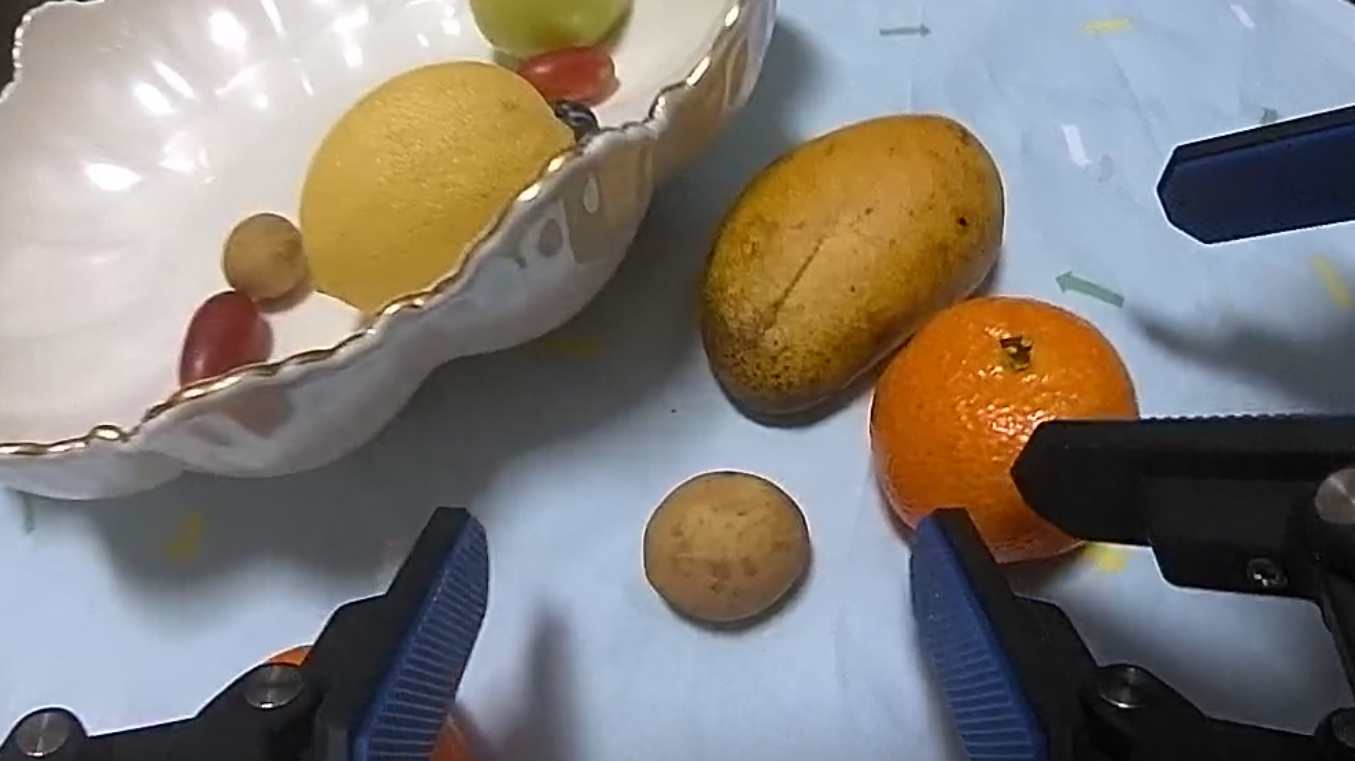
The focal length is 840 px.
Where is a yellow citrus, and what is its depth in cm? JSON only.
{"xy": [420, 178], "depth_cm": 15.2}
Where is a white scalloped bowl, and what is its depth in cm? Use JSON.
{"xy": [65, 143], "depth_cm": 23.2}
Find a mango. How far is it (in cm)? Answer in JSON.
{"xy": [852, 261], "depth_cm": 15.5}
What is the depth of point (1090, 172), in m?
0.195
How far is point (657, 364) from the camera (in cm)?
17.9
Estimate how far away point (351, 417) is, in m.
0.133
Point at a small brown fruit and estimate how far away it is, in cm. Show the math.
Pixel: (726, 546)
Endpoints: (668, 607), (783, 492)
Size in pixels = sqrt((783 - 668)**2 + (607 - 492)**2) = 163 px
Physical size ~ 2.7 cm
Depth = focal length * physical size / size in pixels = 840 * 2.7 / 163 = 13.9 cm
